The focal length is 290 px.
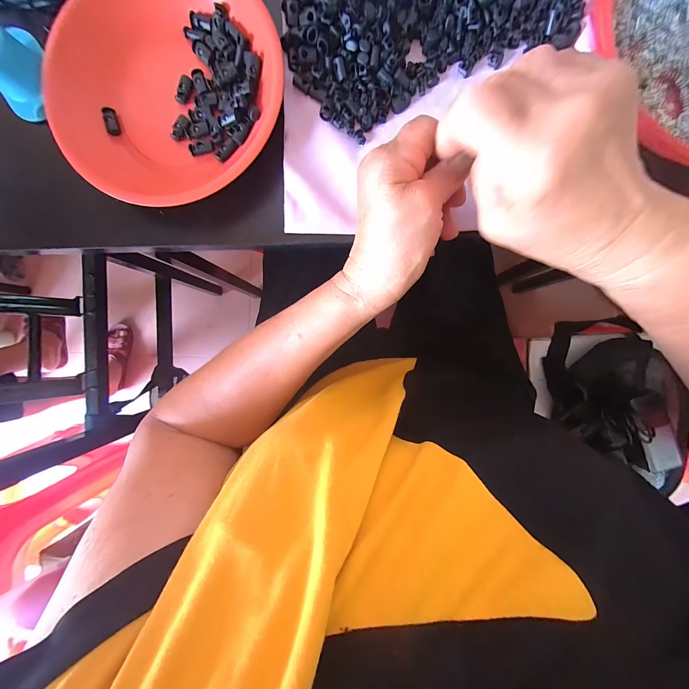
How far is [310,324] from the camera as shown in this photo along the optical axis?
0.215 metres

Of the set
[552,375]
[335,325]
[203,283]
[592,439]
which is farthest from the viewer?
[203,283]

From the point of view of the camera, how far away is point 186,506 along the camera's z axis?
0.192 metres

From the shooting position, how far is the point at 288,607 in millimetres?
120

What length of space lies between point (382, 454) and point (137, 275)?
4.280 ft

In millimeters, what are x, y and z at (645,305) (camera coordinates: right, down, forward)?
(180, -23, 173)

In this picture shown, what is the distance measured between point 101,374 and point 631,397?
911 millimetres

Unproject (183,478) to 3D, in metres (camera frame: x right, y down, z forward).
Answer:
(-0.116, 0.096, 0.209)

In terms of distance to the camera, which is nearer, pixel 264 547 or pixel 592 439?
pixel 264 547

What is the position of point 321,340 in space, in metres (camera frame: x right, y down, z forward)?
(-0.017, -0.003, 0.218)

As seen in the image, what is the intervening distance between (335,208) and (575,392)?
0.479m

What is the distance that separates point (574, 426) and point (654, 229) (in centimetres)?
41.4

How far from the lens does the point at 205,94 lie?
0.811 feet

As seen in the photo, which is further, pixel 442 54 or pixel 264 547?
pixel 442 54

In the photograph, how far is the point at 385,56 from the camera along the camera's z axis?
0.230 metres

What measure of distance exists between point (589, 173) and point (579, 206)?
0.55 inches

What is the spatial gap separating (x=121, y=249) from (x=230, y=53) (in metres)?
0.486

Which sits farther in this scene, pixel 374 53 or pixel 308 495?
pixel 374 53

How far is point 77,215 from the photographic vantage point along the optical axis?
341mm

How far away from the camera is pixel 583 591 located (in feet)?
0.411

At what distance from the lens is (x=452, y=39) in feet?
0.762

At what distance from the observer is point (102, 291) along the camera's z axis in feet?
1.741

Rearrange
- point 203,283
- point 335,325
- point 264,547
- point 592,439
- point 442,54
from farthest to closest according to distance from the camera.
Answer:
point 203,283, point 592,439, point 442,54, point 335,325, point 264,547
